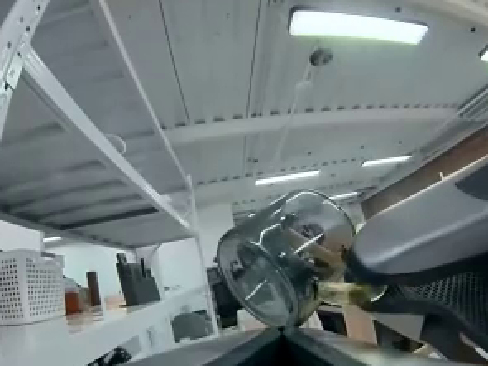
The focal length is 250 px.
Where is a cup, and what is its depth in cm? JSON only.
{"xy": [280, 260], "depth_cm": 9.4}
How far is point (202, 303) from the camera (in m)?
4.539
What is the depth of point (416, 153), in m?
4.744
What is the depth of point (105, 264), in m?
4.146
